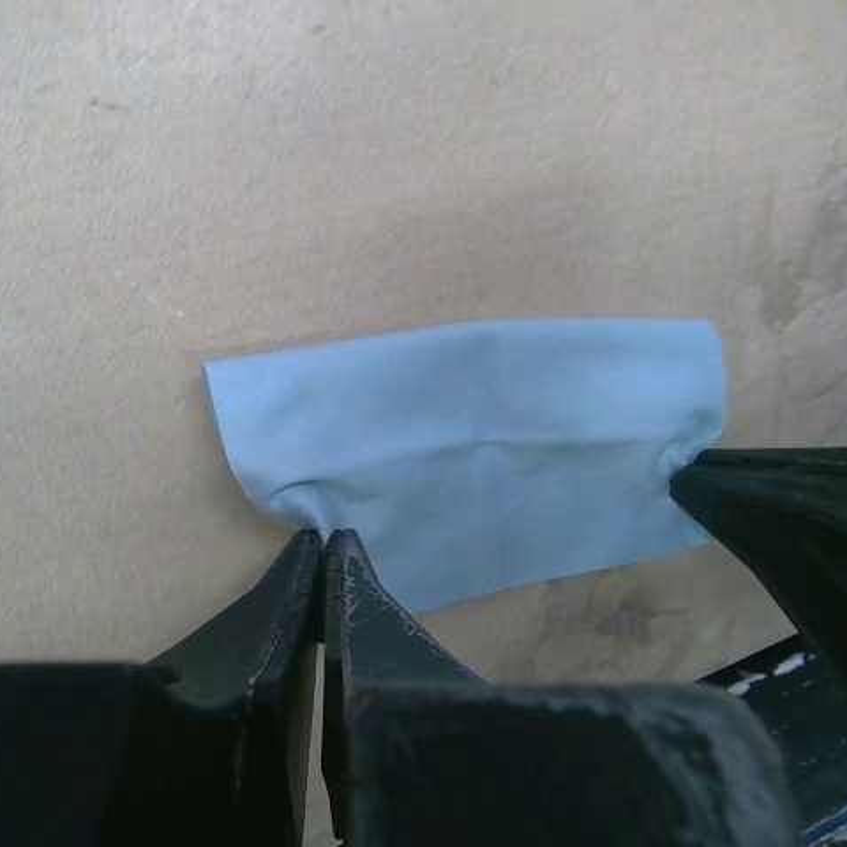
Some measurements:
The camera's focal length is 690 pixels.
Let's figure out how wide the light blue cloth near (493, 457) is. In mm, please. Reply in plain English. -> The width across the light blue cloth near (493, 457) works out to 69 millimetres.
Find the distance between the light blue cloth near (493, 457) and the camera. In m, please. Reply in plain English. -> The depth of the light blue cloth near (493, 457) is 0.170 metres.
